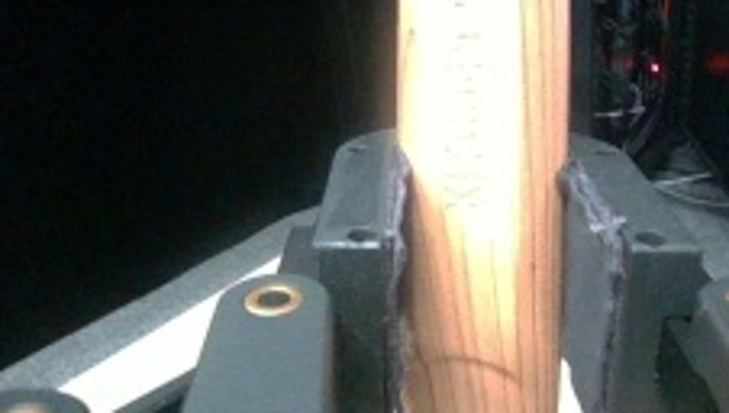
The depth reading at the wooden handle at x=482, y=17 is 8.7 centimetres.
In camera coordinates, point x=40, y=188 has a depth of 124.7 centimetres.
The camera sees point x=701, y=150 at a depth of 197.0 centimetres.
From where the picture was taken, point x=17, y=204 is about 123.0 centimetres away.
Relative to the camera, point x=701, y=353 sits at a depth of 7.0 centimetres.
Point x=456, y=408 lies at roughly 9.3 centimetres from the camera.
